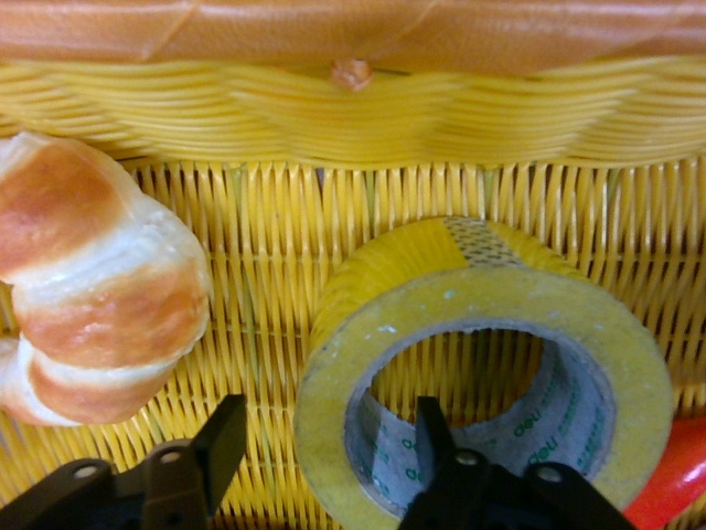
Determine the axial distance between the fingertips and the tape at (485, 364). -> Moving straight along its axis, the tool tip reaches the level of the tape at (485, 364) after 0.6 inches.
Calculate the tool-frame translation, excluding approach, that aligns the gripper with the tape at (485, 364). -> In gripper coordinates, pointing the fingers straight at the tape at (485, 364) calls for a shift of 2.5 inches right and 0.8 inches up.
